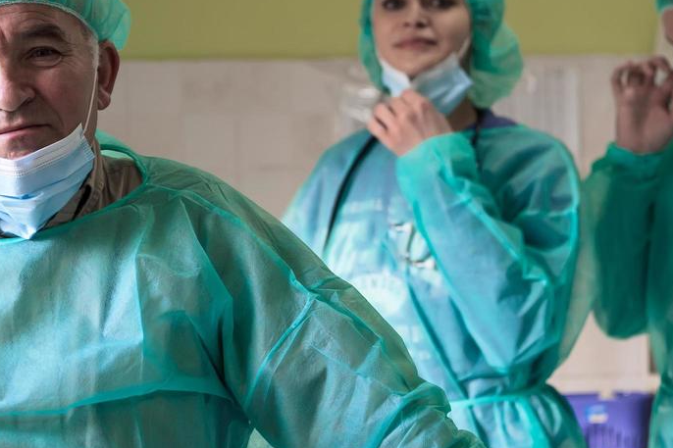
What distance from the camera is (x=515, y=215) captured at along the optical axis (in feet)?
7.77

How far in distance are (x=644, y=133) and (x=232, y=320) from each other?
135 cm

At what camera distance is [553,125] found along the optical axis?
12.6 feet

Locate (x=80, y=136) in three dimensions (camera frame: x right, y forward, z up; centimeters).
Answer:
(-27, 150, 9)

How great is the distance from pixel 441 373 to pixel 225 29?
1.72 m

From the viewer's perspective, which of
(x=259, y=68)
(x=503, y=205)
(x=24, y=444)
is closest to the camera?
(x=24, y=444)

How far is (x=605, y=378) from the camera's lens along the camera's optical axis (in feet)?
12.6

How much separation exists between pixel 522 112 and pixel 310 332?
245cm

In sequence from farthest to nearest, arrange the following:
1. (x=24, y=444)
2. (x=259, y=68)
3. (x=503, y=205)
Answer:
1. (x=259, y=68)
2. (x=503, y=205)
3. (x=24, y=444)

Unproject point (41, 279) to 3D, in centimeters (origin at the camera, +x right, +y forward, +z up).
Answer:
(-31, 148, -6)

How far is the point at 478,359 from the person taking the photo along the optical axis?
231cm

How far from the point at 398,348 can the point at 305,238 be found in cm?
95

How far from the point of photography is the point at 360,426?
1.48m

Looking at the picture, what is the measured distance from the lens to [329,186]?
250cm

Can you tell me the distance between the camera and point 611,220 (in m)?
2.63

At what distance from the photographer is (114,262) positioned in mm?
1491

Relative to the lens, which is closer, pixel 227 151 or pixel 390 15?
pixel 390 15

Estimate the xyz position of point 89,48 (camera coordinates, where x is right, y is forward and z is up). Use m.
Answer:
(-0.28, 1.56, 0.20)

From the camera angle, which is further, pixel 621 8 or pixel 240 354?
pixel 621 8

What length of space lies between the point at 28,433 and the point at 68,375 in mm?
70

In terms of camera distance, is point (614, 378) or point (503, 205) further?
point (614, 378)

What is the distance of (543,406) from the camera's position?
2335 mm

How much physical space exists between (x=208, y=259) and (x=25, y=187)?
206 millimetres
